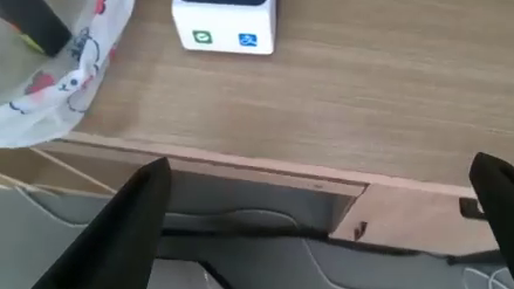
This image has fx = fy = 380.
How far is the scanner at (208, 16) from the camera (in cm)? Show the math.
Actual size ≈ 9.8 cm
Endpoints: (172, 16), (275, 16)
Size in the image = 275 - 172 = 103 px
Distance = focal length * actual size / size in the image = 380 * 9.8 / 103 = 36.2 cm
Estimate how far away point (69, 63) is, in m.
0.390
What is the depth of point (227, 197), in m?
1.083
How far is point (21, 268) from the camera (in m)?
1.035
